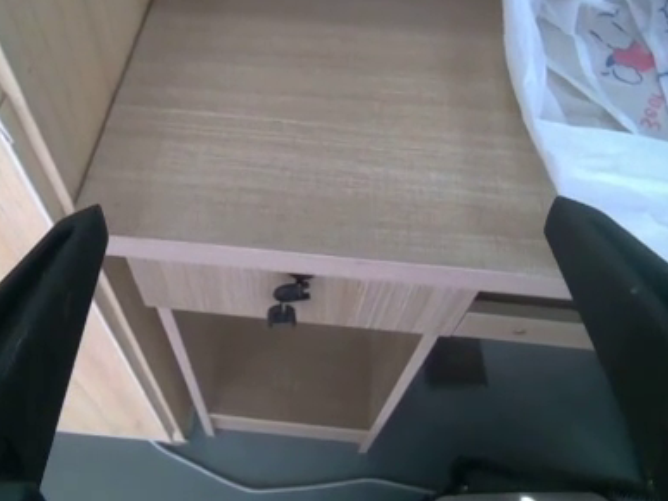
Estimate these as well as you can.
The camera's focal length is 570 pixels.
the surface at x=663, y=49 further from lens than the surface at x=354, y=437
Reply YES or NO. NO
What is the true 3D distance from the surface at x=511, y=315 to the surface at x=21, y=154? 41.1 centimeters
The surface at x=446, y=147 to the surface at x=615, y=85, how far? 18.5 centimeters
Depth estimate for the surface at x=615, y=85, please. 54.5 centimeters
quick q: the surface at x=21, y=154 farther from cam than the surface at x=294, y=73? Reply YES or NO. NO
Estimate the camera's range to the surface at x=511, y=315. 52.0 centimeters
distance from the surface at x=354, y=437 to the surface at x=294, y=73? 67.7 centimeters
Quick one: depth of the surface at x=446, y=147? 48.4 centimeters
